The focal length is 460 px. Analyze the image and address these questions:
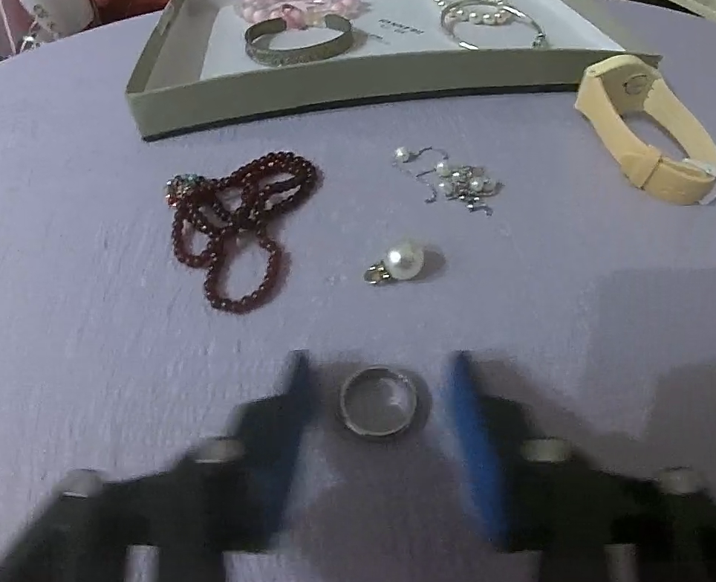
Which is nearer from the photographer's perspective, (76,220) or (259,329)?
(259,329)

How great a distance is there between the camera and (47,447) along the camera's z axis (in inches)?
4.60

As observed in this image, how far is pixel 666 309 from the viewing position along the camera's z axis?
139 mm

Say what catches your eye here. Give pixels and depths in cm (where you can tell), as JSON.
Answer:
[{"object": "silver ring", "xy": [378, 402]}, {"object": "desk", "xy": [571, 245], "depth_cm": 15.6}]

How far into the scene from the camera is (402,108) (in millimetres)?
207

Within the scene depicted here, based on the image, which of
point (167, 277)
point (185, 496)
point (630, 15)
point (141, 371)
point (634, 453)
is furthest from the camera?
point (630, 15)

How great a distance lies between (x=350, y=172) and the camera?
0.181m

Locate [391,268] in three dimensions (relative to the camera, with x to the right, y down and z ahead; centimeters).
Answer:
(1.1, -0.7, 14.6)

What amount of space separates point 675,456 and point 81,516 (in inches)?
6.08

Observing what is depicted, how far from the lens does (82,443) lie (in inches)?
4.68

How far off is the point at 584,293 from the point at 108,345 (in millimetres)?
164

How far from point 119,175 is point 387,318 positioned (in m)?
0.143

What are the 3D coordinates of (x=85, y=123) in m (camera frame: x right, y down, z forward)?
(-0.160, -0.093, 0.218)

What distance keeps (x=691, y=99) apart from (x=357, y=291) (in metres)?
0.265

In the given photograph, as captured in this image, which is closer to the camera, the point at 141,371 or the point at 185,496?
the point at 185,496

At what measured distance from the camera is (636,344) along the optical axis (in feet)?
0.432

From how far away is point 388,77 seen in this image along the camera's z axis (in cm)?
19.7

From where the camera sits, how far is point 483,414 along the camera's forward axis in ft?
0.346
